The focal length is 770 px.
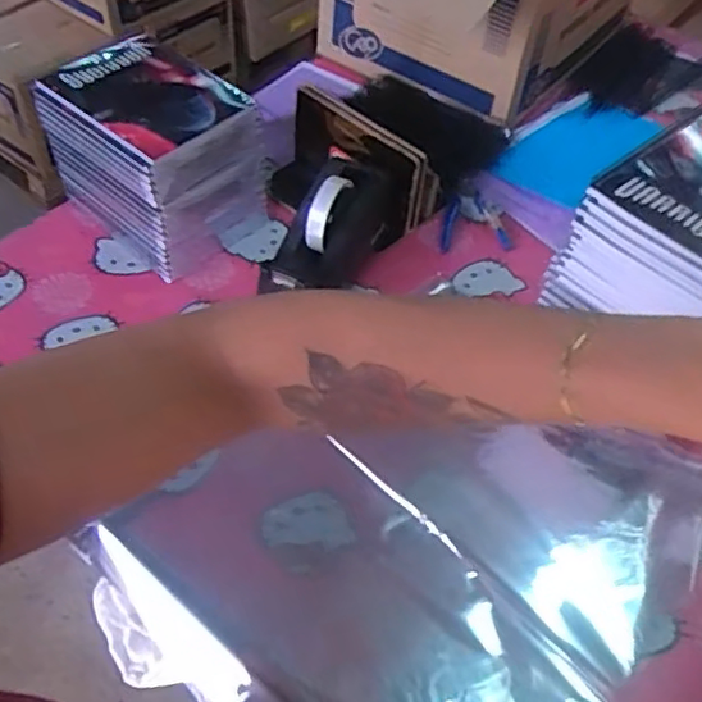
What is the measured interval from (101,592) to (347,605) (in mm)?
649

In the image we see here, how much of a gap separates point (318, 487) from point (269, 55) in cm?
234.5

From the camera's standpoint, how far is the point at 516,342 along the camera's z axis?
33.6cm

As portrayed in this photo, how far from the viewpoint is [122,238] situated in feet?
3.006

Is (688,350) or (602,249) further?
(602,249)

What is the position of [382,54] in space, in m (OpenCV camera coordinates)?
(0.048, -0.452, 1.153)

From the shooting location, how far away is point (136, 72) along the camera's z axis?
855mm

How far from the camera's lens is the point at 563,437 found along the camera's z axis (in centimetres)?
78.1

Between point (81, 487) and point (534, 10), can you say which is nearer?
point (81, 487)

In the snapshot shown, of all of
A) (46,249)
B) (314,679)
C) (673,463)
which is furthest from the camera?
(46,249)

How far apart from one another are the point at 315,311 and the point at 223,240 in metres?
0.591

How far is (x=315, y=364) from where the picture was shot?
355mm

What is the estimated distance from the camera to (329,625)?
66.7 cm

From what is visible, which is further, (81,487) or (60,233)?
(60,233)

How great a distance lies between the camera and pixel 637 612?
67.2 centimetres

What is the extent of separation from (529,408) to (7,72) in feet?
6.794

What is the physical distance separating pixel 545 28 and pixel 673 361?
0.842m

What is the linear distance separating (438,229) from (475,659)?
0.531 meters

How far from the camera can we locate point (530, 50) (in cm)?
104.3

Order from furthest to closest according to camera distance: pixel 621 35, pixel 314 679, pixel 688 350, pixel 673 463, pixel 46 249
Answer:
pixel 621 35
pixel 46 249
pixel 673 463
pixel 314 679
pixel 688 350

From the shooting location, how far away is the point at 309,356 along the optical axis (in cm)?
35.4

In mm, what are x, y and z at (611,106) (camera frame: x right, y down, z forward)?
(414, -388, 1219)

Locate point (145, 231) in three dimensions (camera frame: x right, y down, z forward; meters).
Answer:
(-0.233, -0.136, 0.857)
